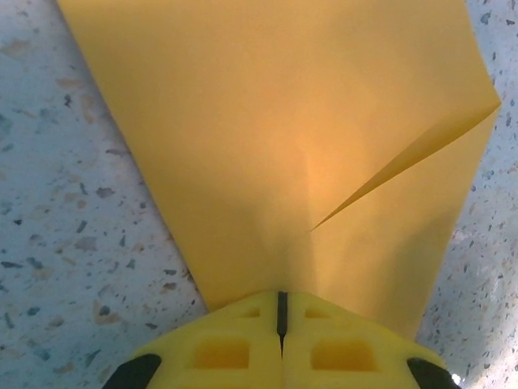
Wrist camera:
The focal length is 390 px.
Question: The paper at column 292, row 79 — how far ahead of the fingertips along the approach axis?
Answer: 0.018 m

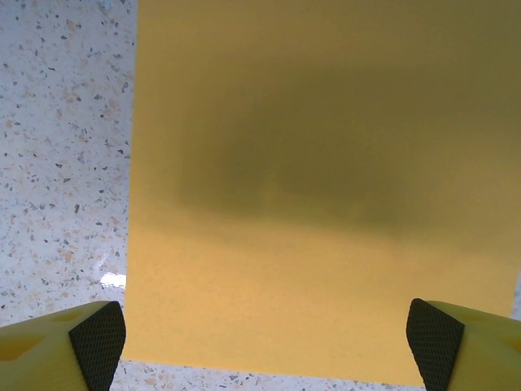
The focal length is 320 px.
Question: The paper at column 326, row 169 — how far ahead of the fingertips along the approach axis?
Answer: 0.071 m

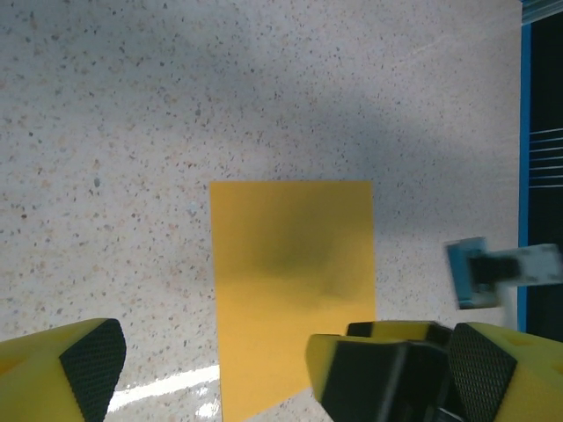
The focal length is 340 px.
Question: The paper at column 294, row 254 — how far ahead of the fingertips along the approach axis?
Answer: 0.186 m

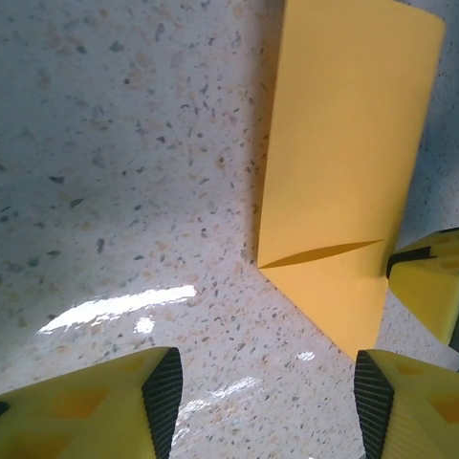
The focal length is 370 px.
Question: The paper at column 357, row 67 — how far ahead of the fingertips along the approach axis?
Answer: 0.095 m

